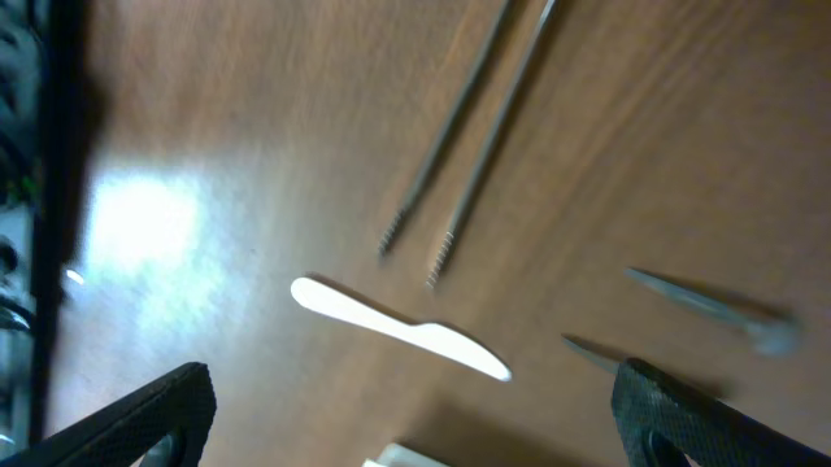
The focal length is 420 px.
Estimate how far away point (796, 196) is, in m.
0.254
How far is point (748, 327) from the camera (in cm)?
28.8
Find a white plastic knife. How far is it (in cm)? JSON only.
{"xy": [316, 296], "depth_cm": 31.6}
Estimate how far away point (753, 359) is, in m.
0.298
